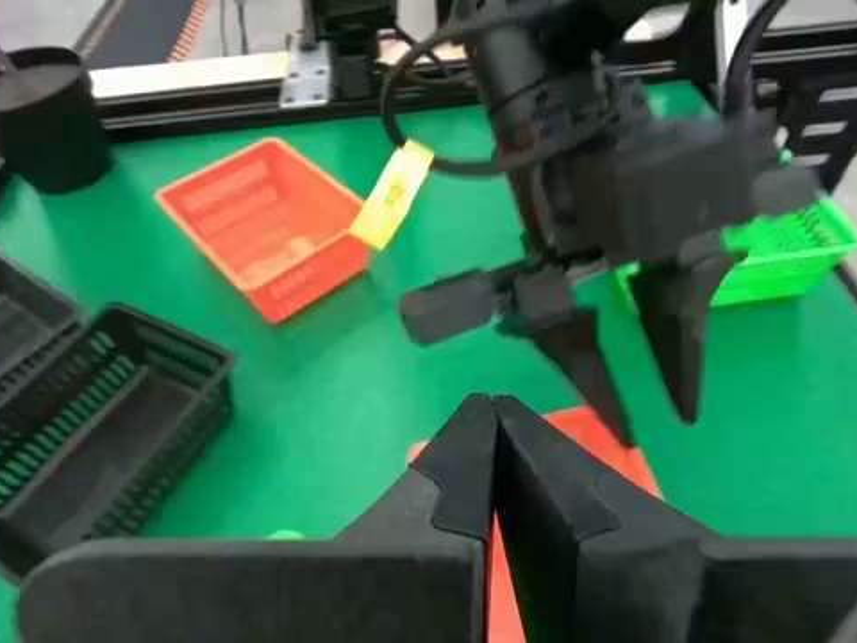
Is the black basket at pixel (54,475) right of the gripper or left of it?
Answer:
left
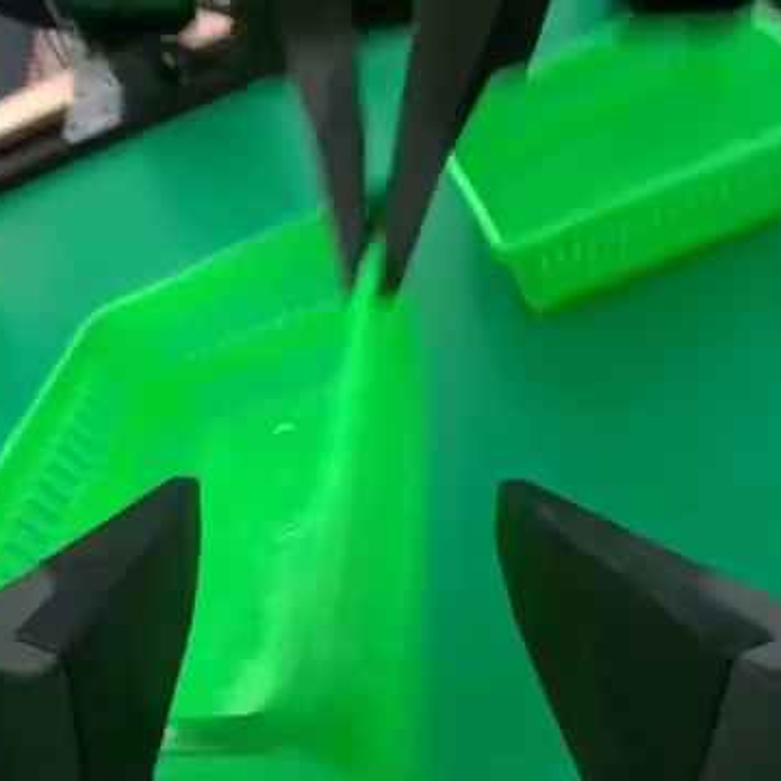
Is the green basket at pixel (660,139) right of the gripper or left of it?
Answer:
right
